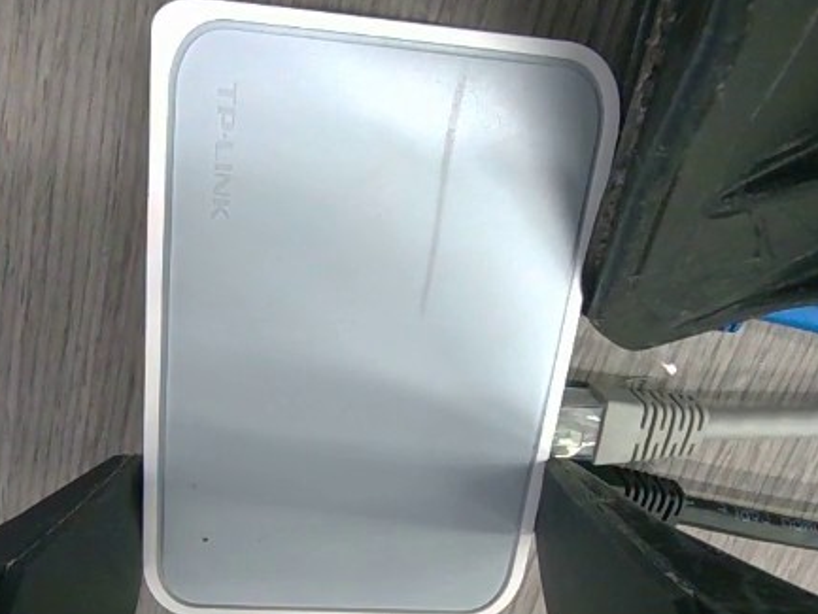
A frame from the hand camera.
- how far in front of the tool tip is the white switch, along the approach
- 0.8 cm
- To get my fingers lined up with the white switch, which way and how far do I move sideways?
- Right 0.5 cm
